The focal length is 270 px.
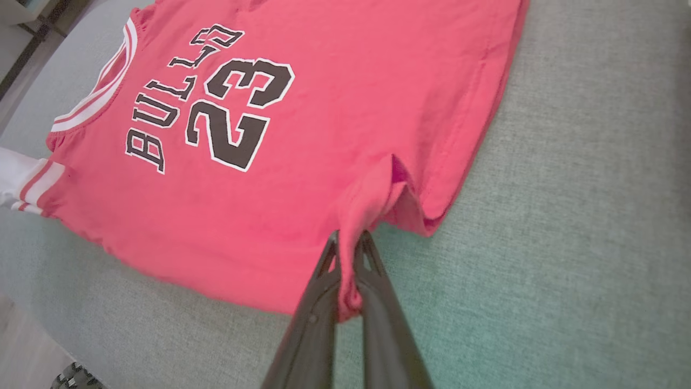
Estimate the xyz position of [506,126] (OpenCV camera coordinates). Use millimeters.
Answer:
(90, -50, 148)

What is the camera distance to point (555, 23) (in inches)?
6.35

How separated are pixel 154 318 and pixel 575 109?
29.9cm

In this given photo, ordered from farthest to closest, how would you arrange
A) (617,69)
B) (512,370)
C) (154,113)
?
1. (154,113)
2. (617,69)
3. (512,370)

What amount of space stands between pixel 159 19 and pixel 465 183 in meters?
0.37

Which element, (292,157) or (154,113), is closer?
(292,157)

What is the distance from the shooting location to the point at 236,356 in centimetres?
16.2

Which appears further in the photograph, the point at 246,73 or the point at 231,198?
the point at 246,73

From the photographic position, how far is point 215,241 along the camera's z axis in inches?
6.97

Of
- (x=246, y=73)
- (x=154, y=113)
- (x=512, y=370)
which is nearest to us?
(x=512, y=370)

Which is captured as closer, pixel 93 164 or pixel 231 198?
pixel 231 198

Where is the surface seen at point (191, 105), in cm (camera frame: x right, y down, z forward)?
(-12.8, -9.1, 21.7)

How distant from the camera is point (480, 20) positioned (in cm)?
16.7

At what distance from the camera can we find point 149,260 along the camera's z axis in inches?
7.41

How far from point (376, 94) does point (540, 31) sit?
0.11m

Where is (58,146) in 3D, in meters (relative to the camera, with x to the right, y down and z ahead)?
(-0.315, -0.076, 0.275)

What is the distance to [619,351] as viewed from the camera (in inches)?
4.34

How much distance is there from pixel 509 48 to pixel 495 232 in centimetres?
11.2

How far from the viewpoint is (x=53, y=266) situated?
242mm

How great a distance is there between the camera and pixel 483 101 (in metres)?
0.15

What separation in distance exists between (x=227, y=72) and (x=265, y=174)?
0.11m

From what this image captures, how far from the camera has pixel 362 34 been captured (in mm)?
192

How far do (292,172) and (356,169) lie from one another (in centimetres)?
4.2
